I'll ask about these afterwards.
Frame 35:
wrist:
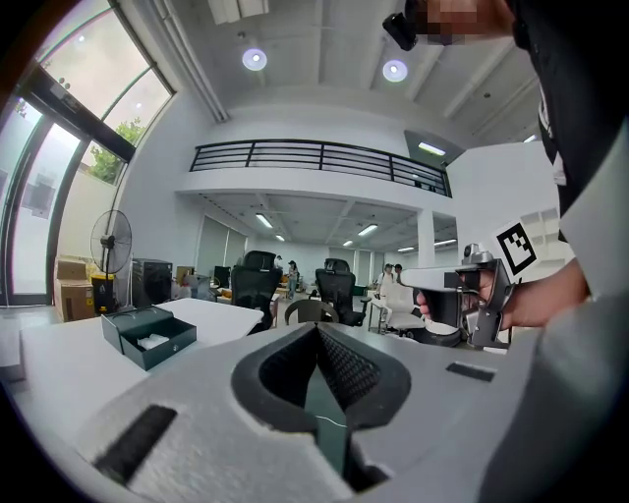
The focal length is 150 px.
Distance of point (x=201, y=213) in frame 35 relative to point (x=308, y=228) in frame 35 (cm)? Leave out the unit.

367

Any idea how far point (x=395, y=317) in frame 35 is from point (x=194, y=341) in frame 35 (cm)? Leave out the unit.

234

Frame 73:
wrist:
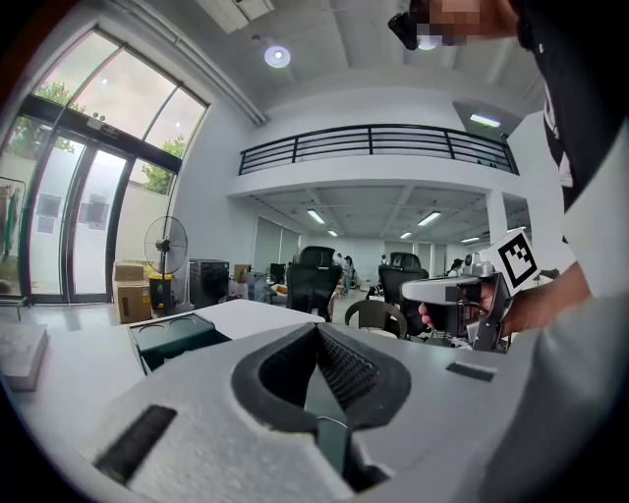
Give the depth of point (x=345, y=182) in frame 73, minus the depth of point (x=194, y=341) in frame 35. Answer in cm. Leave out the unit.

201

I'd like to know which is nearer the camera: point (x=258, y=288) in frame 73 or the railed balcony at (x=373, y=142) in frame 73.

railed balcony at (x=373, y=142) in frame 73

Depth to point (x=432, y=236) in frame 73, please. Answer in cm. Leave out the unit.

454

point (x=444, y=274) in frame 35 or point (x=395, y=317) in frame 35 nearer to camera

point (x=444, y=274) in frame 35

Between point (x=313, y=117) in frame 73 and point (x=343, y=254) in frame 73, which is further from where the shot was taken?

point (x=343, y=254) in frame 73

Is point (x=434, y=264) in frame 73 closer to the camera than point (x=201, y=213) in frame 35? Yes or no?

no

